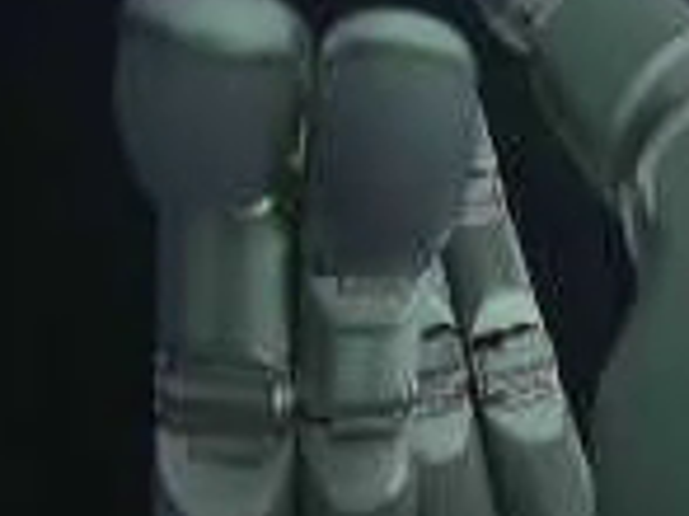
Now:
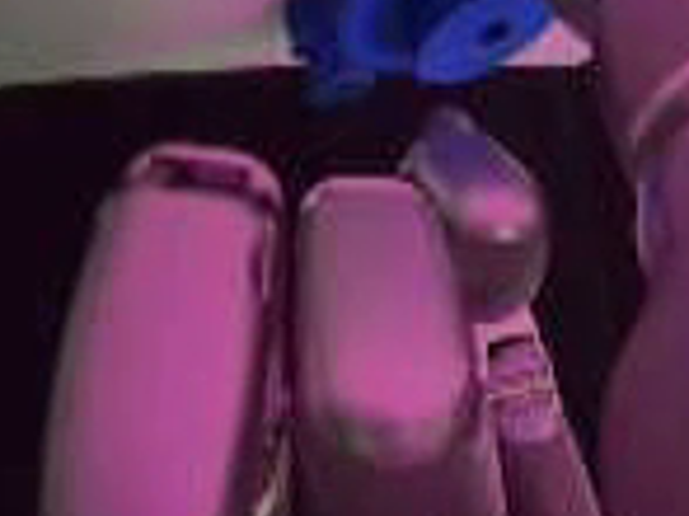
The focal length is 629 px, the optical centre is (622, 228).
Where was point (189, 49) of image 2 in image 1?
out of view
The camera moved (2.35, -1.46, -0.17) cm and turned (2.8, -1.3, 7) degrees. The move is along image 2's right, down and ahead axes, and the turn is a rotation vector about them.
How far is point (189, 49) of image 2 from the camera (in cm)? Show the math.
In image 1: out of view, so can't triangulate
Estimated depth ≈ 12.9 cm
